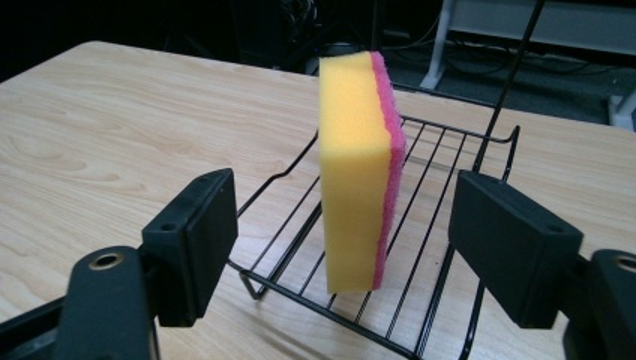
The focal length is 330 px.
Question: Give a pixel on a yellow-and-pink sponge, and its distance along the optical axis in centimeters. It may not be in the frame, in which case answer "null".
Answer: (360, 173), 11.6 centimetres

